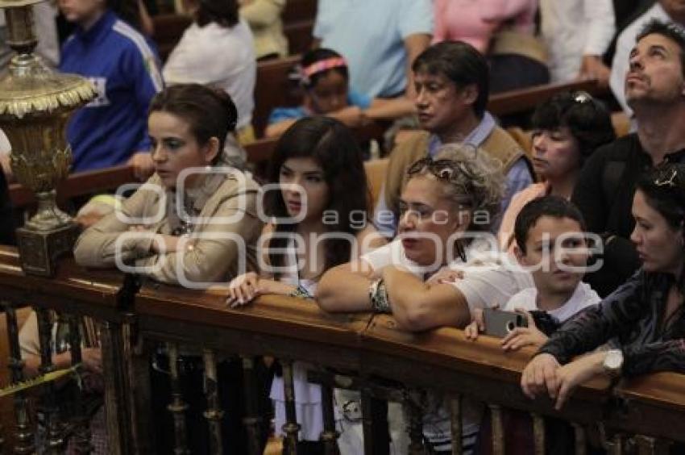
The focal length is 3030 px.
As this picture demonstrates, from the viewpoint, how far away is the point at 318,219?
8.28 meters

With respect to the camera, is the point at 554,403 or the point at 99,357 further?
the point at 99,357

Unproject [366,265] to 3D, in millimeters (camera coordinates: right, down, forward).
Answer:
(60, 94, 7629)

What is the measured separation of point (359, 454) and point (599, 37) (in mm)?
6183

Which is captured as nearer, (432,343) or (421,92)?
(432,343)

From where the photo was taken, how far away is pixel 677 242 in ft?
21.4

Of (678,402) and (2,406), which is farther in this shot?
(2,406)

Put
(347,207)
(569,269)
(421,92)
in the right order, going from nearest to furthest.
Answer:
(569,269) < (347,207) < (421,92)

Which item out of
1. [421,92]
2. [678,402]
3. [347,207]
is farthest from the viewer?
[421,92]

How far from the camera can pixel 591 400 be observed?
6078mm

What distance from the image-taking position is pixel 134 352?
789 centimetres

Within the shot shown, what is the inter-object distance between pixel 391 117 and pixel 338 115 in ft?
0.78

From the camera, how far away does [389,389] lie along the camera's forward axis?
6902 mm

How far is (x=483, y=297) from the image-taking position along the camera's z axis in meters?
7.06

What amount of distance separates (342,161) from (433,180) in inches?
28.3

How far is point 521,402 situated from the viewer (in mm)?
6363

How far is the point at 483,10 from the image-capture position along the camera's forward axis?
13266 millimetres

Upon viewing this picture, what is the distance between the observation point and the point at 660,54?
8.53m

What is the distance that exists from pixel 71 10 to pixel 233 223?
164 inches

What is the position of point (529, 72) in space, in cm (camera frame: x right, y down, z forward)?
(83, -69, 1348)

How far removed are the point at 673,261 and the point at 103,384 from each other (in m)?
2.17

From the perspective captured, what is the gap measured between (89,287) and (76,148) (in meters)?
4.36

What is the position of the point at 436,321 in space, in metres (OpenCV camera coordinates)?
(0.21, 0.21, 6.71)
